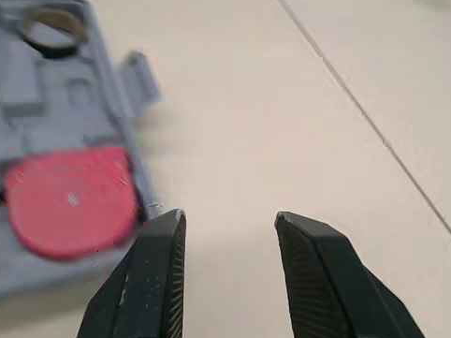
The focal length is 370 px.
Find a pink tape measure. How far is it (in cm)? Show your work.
Position in the image: (73, 205)
Endpoints: (9, 216), (135, 192)
Apparent span = √((135 − 9)² + (216 − 192)²) = 128 px
Real span ≈ 5.6 cm
Depth = focal length × real span ÷ apparent span = 370 × 5.6 ÷ 128 = 16.2 cm
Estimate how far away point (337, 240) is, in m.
0.074
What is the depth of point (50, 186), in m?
0.170
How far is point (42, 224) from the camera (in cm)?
16.0
